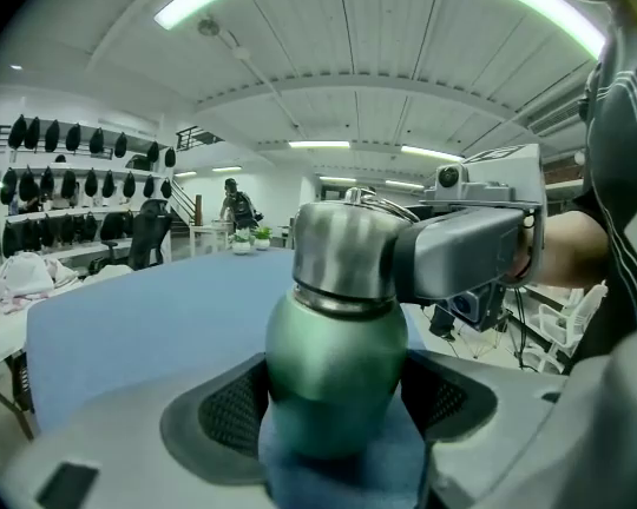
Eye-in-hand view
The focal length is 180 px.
Give me the depth of the point at x=178, y=338. Answer in a sentence.
The depth of the point at x=178, y=338 is 6.4 inches.

Tell me which of the point at x=389, y=111 and the point at x=375, y=362 is more distant from the lens. Answer in a sentence.
In this photo, of the point at x=389, y=111 and the point at x=375, y=362, the more distant one is the point at x=389, y=111.

What's the distance from my viewpoint to the point at x=302, y=263? Answer in a sentence.
The image puts the point at x=302, y=263 at a depth of 3.6 inches.

Is it the case that the point at x=182, y=345 lies farther from the camera than the point at x=408, y=133?
nope

From the camera's point of view, is the point at x=269, y=219 more than 100 inches away?
yep

Determine the distance from the point at x=182, y=345 to the point at x=375, y=362. Answer in a sentence.
The distance of the point at x=182, y=345 from the point at x=375, y=362 is about 7.8 inches.

How long would a straight line from the point at x=178, y=338 to the point at x=302, y=263 be? Answer in a sentence.
The distance of the point at x=178, y=338 from the point at x=302, y=263 is about 7.5 inches.

